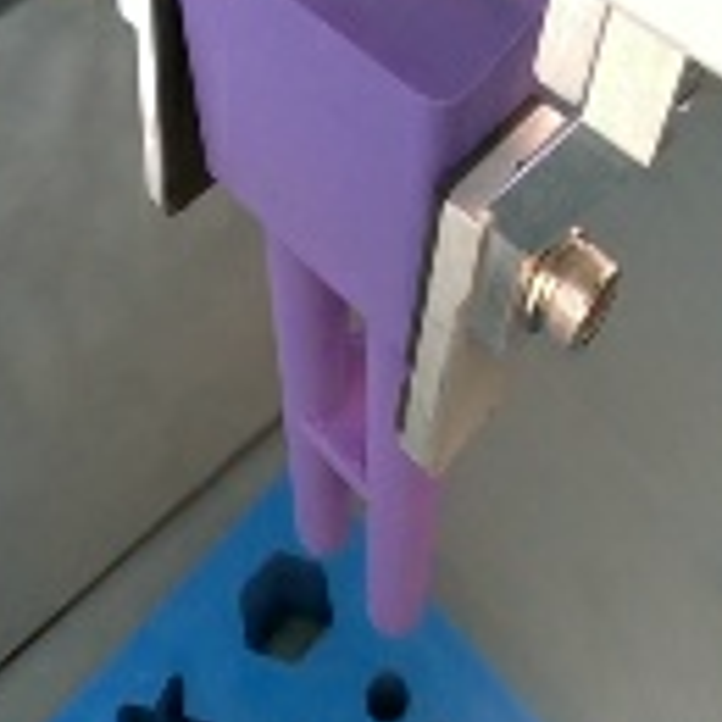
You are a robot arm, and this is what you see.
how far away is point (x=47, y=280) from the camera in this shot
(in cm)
Point (x=47, y=280) sits about 43.0 centimetres away.

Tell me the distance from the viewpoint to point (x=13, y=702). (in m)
Around 0.418 metres.

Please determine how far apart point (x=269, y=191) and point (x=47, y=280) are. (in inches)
It's about 12.3 inches.

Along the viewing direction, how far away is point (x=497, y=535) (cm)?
I'd estimate 44.6 centimetres.

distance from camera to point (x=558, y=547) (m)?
Maybe 0.442 metres.

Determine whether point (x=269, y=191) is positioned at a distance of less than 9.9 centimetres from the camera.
nope

